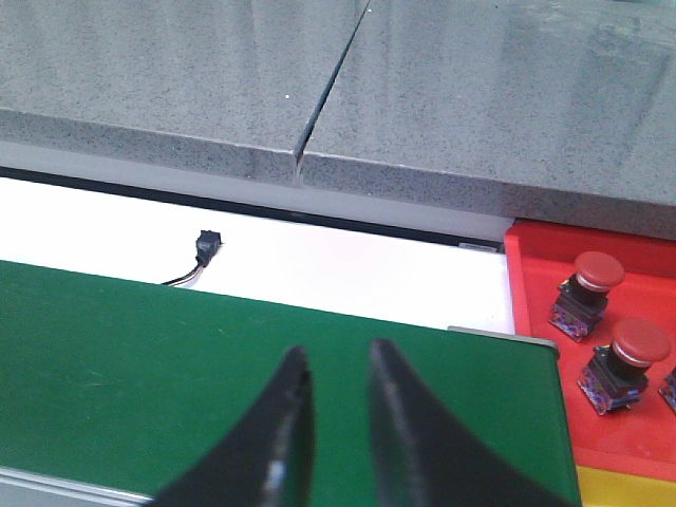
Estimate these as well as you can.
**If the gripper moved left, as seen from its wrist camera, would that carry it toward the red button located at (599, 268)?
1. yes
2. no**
2.

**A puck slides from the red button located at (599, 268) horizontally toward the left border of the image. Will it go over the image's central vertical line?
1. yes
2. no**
1.

